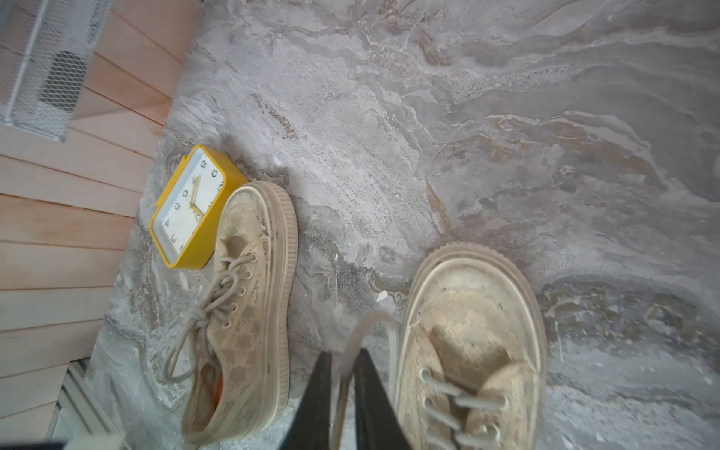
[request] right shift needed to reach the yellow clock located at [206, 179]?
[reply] no
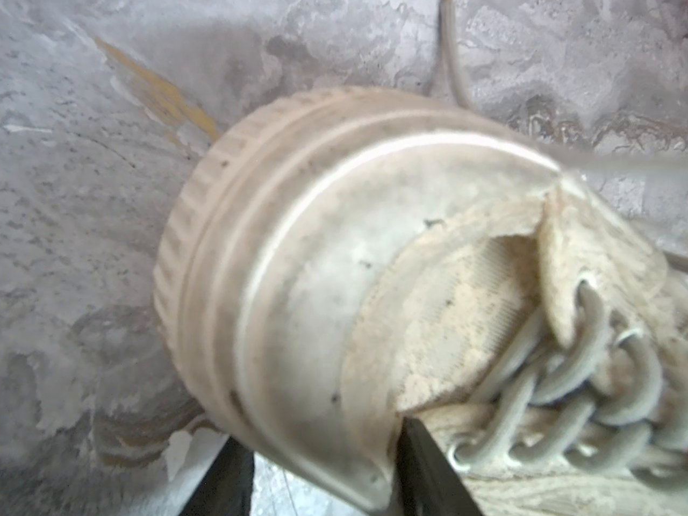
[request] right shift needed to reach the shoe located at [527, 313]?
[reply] yes
